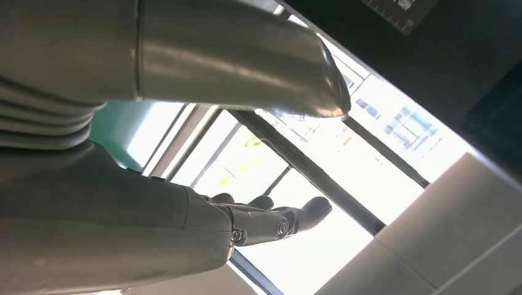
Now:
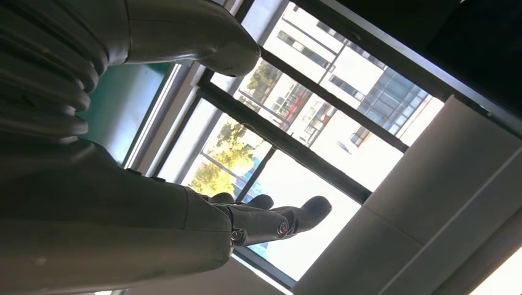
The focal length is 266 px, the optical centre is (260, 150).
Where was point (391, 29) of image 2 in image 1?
[418, 94]
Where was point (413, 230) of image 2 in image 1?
[427, 268]
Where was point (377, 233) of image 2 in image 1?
[387, 266]
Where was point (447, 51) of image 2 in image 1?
[478, 124]
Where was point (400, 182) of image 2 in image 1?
[416, 216]
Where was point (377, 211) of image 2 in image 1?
[389, 246]
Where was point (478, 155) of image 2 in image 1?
[505, 199]
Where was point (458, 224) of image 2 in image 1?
[477, 269]
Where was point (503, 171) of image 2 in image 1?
out of view
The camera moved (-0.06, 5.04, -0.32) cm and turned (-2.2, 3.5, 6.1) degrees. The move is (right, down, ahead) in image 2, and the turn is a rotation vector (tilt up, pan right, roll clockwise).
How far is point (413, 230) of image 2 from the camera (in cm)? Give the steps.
In image 1: (427, 268)
Lens distortion: small
Corrected for the turn = (427, 268) rotated by (2.2, -3.5, -6.1) degrees = (413, 235)
Shift in y = 235 - 230 = 5 px, too small to triangulate
Estimated depth ≈ 199.3 cm
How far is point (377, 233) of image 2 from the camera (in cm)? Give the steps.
In image 1: (387, 266)
Lens distortion: small
Corrected for the turn = (387, 266) rotated by (2.2, -3.5, -6.1) degrees = (376, 238)
Shift in y = 238 - 233 = 5 px, too small to triangulate
Estimated depth ≈ 207.4 cm
